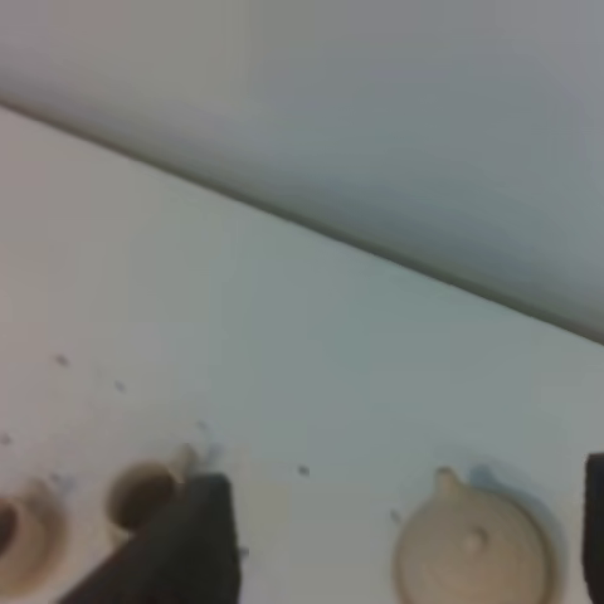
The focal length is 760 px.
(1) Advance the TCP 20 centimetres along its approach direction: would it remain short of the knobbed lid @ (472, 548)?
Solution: Yes
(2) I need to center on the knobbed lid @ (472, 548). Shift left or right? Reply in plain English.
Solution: Horizontally, the knobbed lid @ (472, 548) is offset from the gripper to the right.
